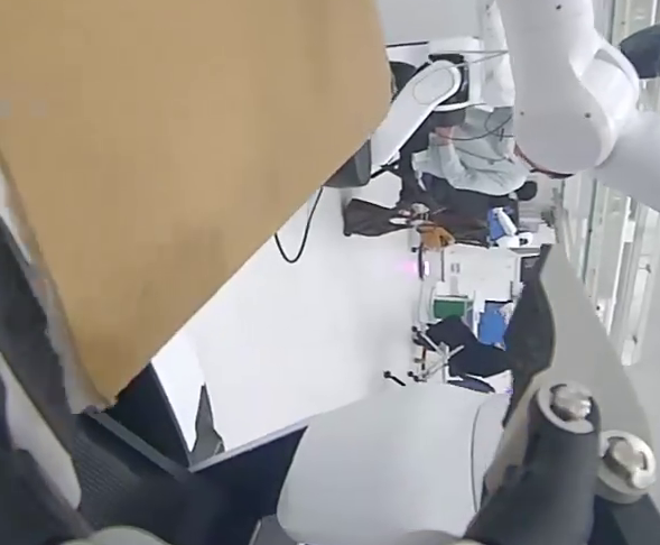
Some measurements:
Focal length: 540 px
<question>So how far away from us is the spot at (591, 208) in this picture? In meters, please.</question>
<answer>7.87 m.</answer>
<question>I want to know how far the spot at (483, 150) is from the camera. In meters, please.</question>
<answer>2.38 m.</answer>
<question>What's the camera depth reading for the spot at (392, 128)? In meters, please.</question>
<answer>2.07 m.</answer>
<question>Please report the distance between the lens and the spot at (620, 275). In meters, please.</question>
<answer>7.99 m.</answer>
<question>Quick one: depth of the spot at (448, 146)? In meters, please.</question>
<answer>2.37 m.</answer>
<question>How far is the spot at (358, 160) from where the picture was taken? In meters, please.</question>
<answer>2.00 m.</answer>
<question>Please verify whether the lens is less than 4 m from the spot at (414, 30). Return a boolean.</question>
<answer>True</answer>
